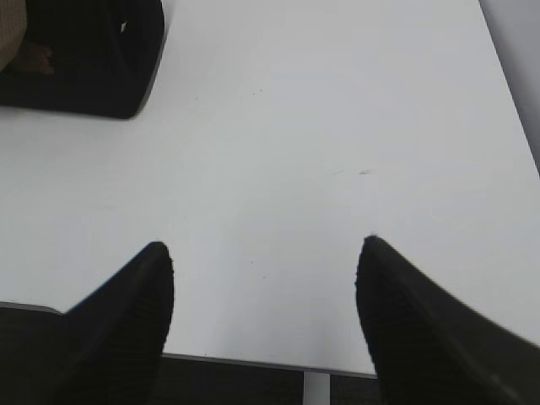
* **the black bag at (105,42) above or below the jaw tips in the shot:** above
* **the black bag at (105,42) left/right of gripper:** left
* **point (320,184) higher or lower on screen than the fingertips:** higher
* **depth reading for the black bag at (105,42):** 35.3 centimeters
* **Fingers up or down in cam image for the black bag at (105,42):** up
